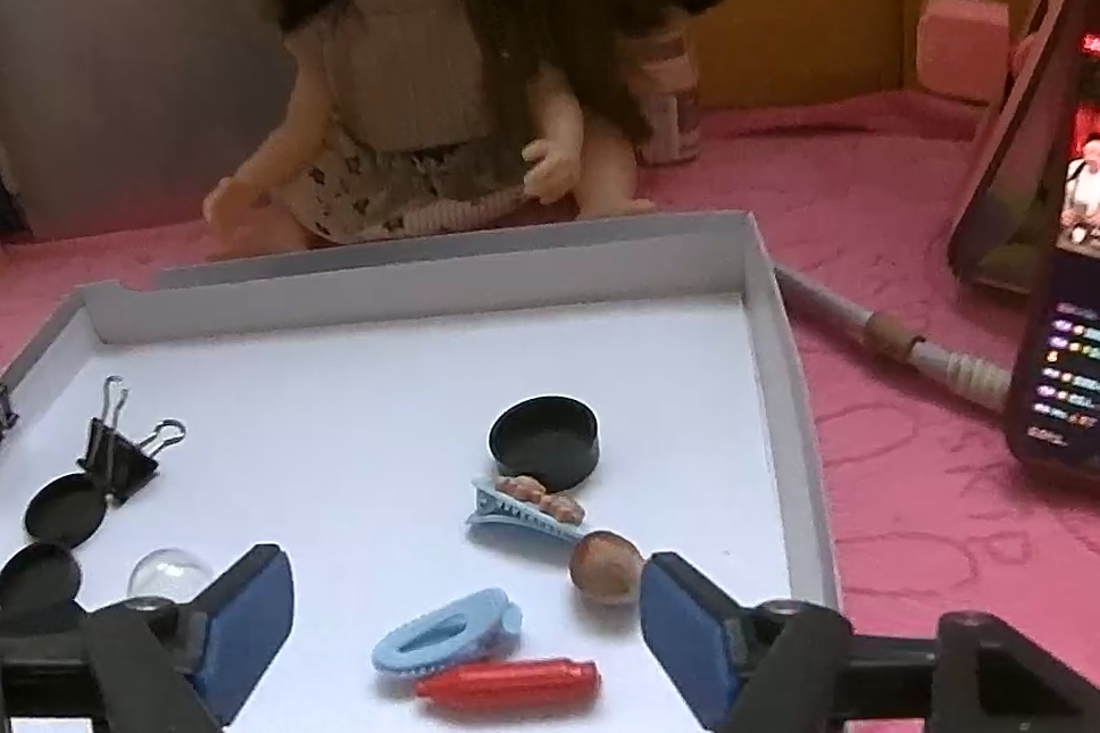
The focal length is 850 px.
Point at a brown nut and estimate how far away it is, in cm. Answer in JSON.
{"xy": [607, 568], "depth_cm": 20.7}
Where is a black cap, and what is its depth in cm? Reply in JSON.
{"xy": [544, 440], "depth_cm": 25.9}
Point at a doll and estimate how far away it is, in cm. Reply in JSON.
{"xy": [406, 68], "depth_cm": 36.9}
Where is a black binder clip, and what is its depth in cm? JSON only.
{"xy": [122, 449], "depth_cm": 28.7}
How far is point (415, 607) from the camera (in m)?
0.23
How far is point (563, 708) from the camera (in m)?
0.20
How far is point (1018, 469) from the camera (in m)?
0.21
